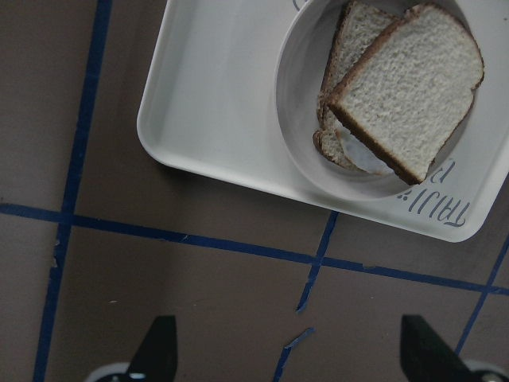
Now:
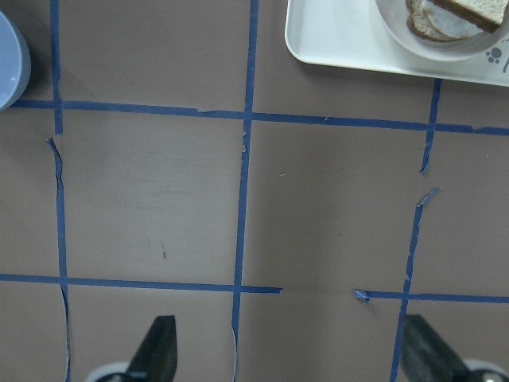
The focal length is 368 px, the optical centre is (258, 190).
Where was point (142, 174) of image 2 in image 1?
hidden
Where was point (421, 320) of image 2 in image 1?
on the gripper
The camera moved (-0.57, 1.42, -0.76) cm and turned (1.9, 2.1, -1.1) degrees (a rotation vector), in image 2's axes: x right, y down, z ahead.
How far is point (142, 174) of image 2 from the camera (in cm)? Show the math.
Same point in image 1: hidden, so can't triangulate
Depth by eye ≈ 48.4 cm
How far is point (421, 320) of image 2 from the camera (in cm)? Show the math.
Same point in image 1: it moves with the camera, so can't triangulate
Depth by eye ≈ 14.0 cm
